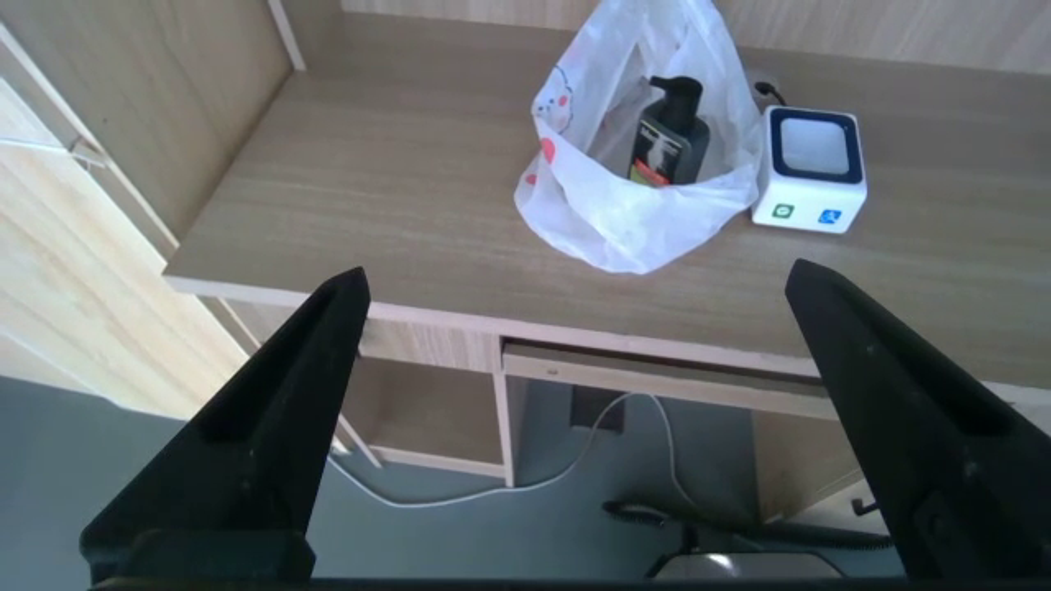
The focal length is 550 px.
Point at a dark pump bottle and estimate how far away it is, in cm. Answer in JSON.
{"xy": [674, 133], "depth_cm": 48.2}
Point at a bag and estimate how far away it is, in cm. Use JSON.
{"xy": [621, 224], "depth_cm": 46.3}
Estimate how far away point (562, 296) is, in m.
0.503
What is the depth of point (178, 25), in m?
0.514
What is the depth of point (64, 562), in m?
1.050
